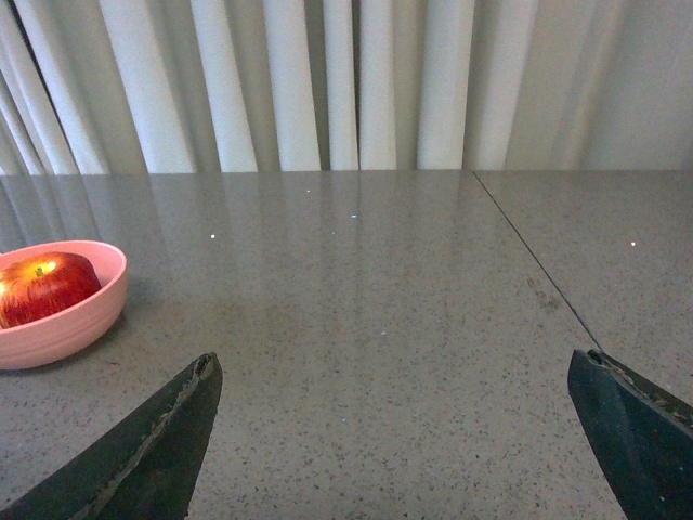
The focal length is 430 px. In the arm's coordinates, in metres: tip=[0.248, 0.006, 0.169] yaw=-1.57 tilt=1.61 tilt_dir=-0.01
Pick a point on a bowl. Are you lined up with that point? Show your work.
Bowl: pixel (54, 326)
Where the gripper would land, going straight down: below the picture
Gap right in the picture: about -0.209 m
Gap up in the picture: about 0.158 m
Picture right, in the arm's axes = (cos(yaw), sin(yaw)) = (cos(-1.57), sin(-1.57)) = (0.001, -1.000)
Picture up, in the arm's axes = (-sin(yaw), cos(yaw)) = (1.000, 0.001)
Move = gap right * picture right + gap up * picture up = -0.209 * (0.001, -1.000) + 0.158 * (1.000, 0.001) = (0.158, 0.209) m
Target = tip + move = (0.248, 0.006) + (0.158, 0.209) = (0.406, 0.215) m
Distance to move = sqrt(0.158^2 + 0.209^2) = 0.262 m
Lined up (within 0.02 m)? 0.262 >= 0.02, so no
